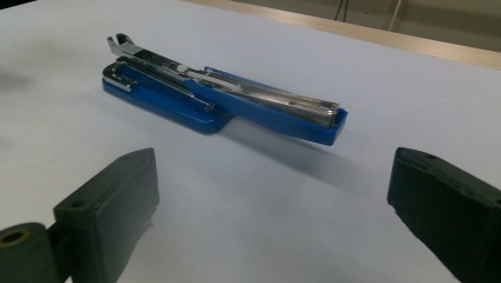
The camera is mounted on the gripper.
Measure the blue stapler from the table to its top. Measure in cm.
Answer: It's 3.9 cm tall.
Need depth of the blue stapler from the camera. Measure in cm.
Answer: The depth is 18.7 cm.
